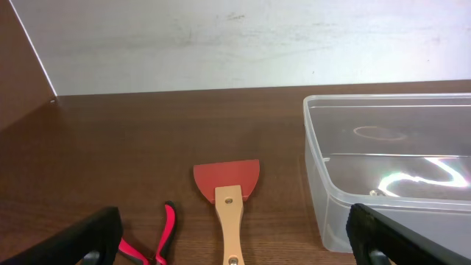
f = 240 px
From the viewpoint of someone looking out from the camera, is the pliers located at (128, 250) on their left or right?
[1] right [2] left
[2] left
For a grab at the centre of this view, which way should the robot correct to get the container located at (388, 140), left or right?
[1] left [2] right
[2] right
If I push the container located at (388, 140) from its left side, will it move away from the centre or toward the centre of the photo?
[1] toward the centre [2] away from the centre
[2] away from the centre
If only the right half of the picture were blacked out, would the pliers located at (128, 250) be mostly blacked out too?
[1] no [2] yes
[1] no
